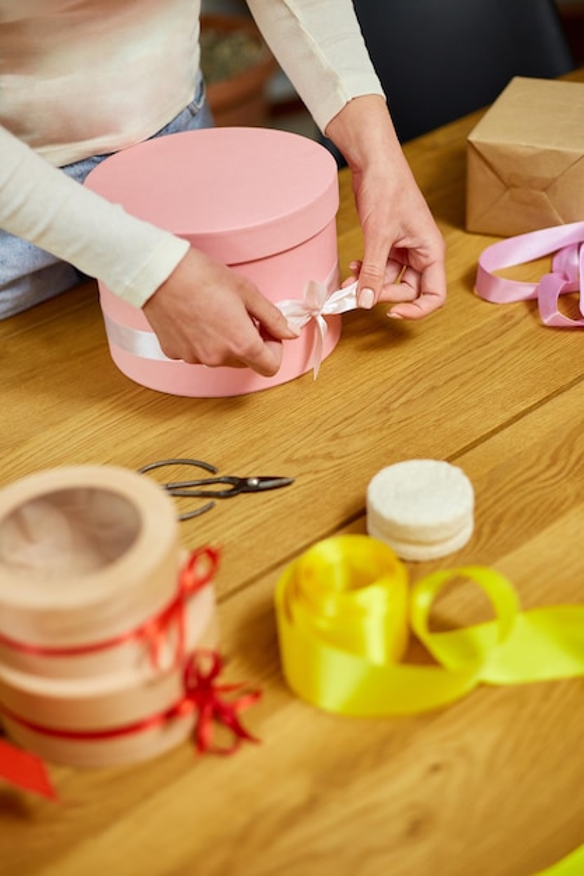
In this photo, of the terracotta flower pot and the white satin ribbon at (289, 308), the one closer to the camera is the white satin ribbon.
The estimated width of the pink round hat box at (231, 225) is 0.22 m.
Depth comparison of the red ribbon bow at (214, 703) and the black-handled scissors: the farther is the black-handled scissors.
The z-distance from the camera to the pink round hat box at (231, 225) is 1.33 m.
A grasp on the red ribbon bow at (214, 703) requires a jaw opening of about 0.05 m.
